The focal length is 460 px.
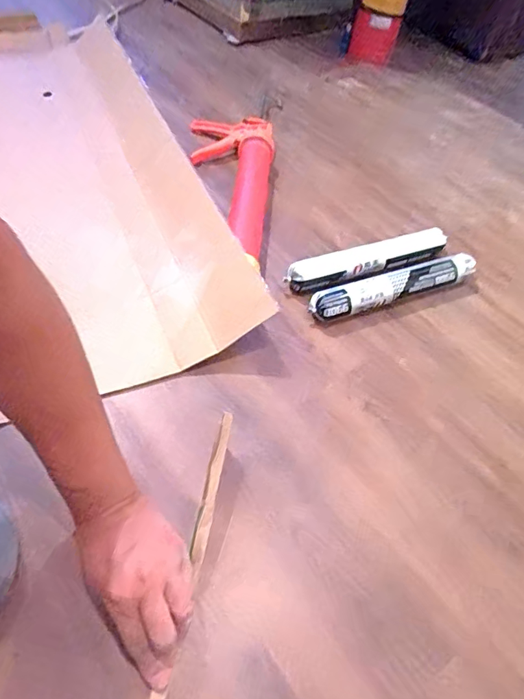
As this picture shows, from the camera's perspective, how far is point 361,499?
1.685 feet

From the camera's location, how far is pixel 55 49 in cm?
101.4

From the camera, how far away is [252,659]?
1.375 ft

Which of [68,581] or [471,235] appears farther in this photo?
[471,235]

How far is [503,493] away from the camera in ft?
1.777

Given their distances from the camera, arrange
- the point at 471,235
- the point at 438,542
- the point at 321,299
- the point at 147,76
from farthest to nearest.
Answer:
the point at 147,76, the point at 471,235, the point at 321,299, the point at 438,542

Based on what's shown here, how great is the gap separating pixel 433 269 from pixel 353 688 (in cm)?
54.5

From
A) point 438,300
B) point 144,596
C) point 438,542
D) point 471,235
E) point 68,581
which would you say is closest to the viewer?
point 144,596

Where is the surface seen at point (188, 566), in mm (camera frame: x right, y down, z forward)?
(-66, 195, 411)

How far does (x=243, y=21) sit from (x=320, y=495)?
124.1 cm

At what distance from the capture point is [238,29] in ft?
3.973

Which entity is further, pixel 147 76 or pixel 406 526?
pixel 147 76

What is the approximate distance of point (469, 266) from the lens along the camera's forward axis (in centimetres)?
70.5

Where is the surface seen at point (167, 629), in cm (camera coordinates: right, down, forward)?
(-7.8, 23.0, 37.7)

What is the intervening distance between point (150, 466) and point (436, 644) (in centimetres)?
33.8

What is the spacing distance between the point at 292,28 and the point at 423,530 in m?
1.354

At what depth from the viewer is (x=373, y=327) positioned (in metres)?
0.678

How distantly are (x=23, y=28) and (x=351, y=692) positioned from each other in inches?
54.97

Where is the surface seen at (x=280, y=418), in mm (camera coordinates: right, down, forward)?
(23, 87, 576)

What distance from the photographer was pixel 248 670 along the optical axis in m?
0.413

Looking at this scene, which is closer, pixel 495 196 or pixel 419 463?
pixel 419 463

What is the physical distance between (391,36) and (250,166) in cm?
51.1

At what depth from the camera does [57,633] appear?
0.417m
